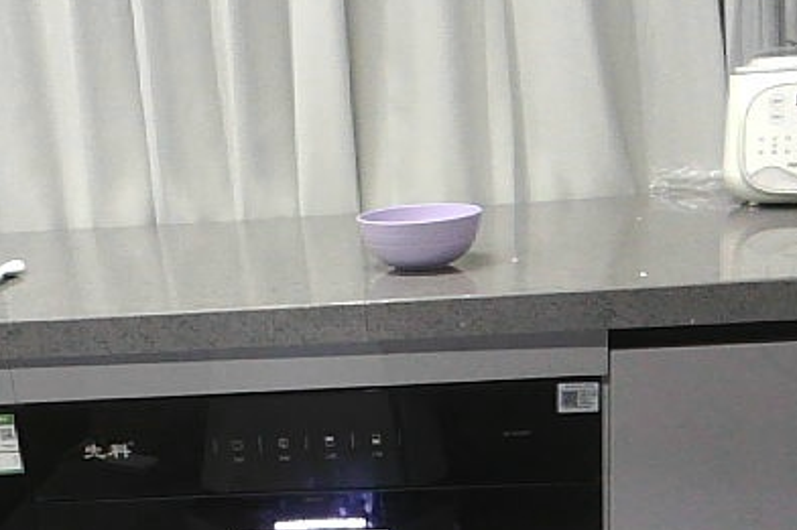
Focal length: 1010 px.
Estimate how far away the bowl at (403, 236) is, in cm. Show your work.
Physical span ~ 11.4 cm
Endpoints: (362, 236), (474, 236)
Span in the image = 474 - 362 = 112 px
Distance from the camera = focal length * physical span / span in the image = 1010 * 11.4 / 112 = 102.8 cm
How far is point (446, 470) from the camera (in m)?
1.003
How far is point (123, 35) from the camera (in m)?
1.510
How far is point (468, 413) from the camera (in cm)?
98.2
